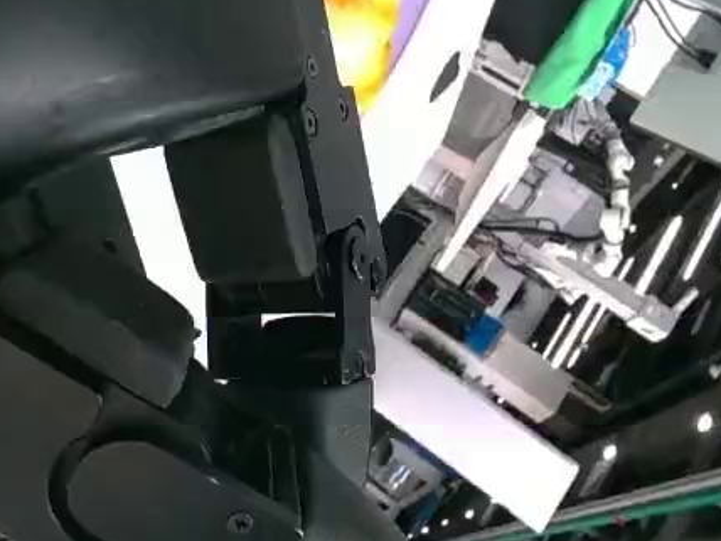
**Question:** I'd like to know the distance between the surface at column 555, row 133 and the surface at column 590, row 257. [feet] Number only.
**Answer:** 2.5

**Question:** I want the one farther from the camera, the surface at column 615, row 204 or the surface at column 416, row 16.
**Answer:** surface at column 615, row 204

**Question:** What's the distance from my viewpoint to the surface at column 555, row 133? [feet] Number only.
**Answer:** 9.6

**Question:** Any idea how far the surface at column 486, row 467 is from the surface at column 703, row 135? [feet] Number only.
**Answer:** 7.3

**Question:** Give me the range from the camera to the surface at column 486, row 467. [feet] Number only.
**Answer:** 10.4

